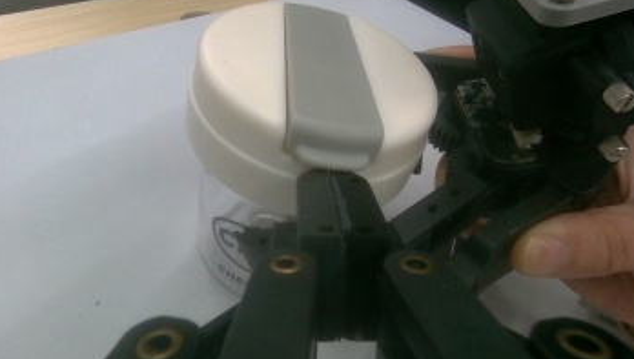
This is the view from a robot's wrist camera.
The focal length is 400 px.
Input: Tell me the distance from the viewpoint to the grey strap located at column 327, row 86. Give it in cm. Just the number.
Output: 11.3
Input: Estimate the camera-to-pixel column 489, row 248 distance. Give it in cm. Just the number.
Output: 11.0
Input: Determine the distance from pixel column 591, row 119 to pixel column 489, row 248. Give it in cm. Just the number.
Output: 4.1
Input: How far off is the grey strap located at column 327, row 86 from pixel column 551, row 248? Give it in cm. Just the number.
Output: 7.7
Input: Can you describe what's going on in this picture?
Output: A black gripper reaches toward a clear container with a cream lid, which stands on a pale surface. On the right, a hand is holding part of another black mechanical device close to the container.
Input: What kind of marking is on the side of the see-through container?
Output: A dark printed logo with lettering.
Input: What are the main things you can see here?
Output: A lidded clear container, black gripper parts, a hand and a pale surface.
